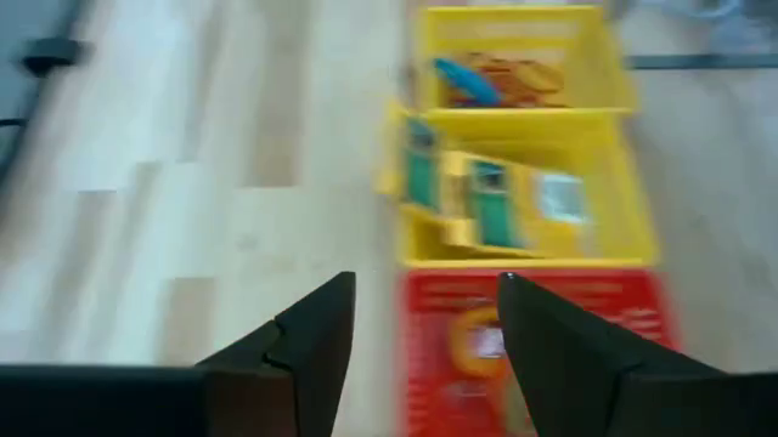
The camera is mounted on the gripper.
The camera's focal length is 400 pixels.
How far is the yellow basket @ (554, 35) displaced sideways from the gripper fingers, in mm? 134 millimeters to the right
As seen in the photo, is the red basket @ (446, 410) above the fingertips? no
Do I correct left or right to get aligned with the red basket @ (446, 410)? right
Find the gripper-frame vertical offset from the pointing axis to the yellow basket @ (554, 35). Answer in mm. 87 millimeters up
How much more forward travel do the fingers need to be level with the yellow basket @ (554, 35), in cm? approx. 28.1 centimeters
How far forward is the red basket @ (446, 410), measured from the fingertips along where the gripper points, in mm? approx. 91 millimeters
